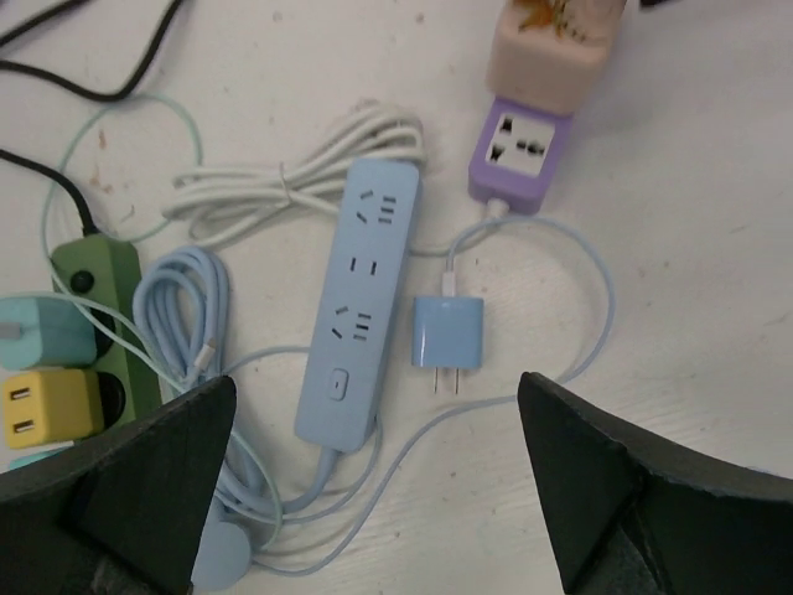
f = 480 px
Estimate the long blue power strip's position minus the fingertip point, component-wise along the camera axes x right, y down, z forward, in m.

(-0.018, -0.019, 0.135)

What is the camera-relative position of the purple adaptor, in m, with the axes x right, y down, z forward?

(0.069, -0.091, 0.287)

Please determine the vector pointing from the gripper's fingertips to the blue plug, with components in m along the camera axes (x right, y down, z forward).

(0.033, -0.006, 0.134)

